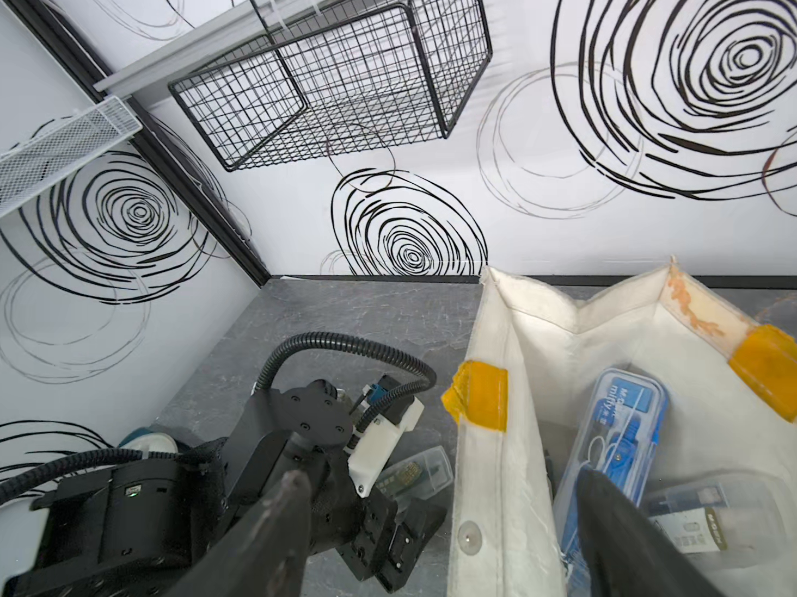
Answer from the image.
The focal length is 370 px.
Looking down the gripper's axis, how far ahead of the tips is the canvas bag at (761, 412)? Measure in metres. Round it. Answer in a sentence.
Along the tool axis, the canvas bag at (761, 412) sits beyond the tool tip by 0.10 meters.
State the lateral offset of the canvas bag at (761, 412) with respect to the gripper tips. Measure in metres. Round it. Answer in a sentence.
The lateral move that lines the hand up with the canvas bag at (761, 412) is 0.18 meters right.
